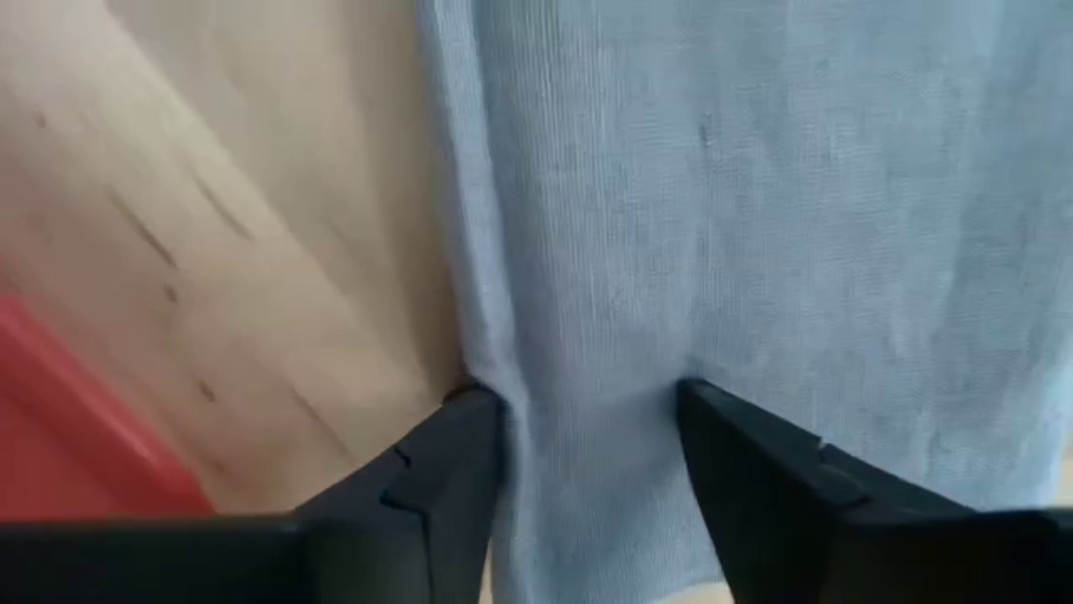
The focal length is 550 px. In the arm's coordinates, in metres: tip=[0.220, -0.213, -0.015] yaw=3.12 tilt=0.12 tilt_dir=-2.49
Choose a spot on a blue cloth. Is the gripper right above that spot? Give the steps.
Blue cloth: at (758, 212)
Spot straight below the gripper: (600, 396)
Offset right in the image ≈ 0.029 m
Offset up in the image ≈ 0.037 m
Image right, in the arm's axes = (cos(yaw), sin(yaw)) = (cos(3.12), sin(3.12)) = (-1.000, 0.022)
Image up, in the arm's axes = (-sin(yaw), cos(yaw)) = (-0.022, -1.000)
Move = offset right × image right + offset up × image up = 0.029 × (-1.000, 0.022) + 0.037 × (-0.022, -1.000) = (-0.030, -0.036) m
Goal = tip + move = (0.220, -0.213) + (-0.030, -0.036) = (0.190, -0.249) m
Distance to move = √((-0.030)² + (-0.036)²) = 0.047 m
Lined up (within 0.02 m)? 0.047 ≥ 0.02, so no
